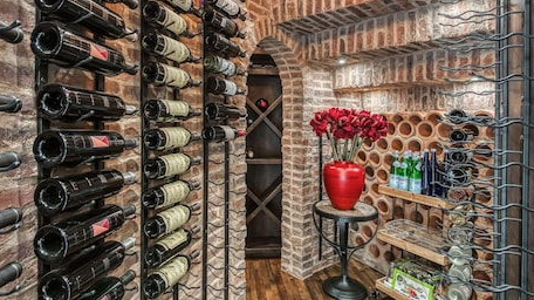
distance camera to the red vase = 6.4 feet
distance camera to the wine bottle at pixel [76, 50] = 2.8 feet
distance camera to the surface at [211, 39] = 4.7 feet
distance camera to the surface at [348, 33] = 6.4 feet
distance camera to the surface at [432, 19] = 5.5 feet
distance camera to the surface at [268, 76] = 8.5 feet
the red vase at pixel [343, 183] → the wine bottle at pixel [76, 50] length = 4.9 feet
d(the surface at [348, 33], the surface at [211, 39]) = 2.9 feet
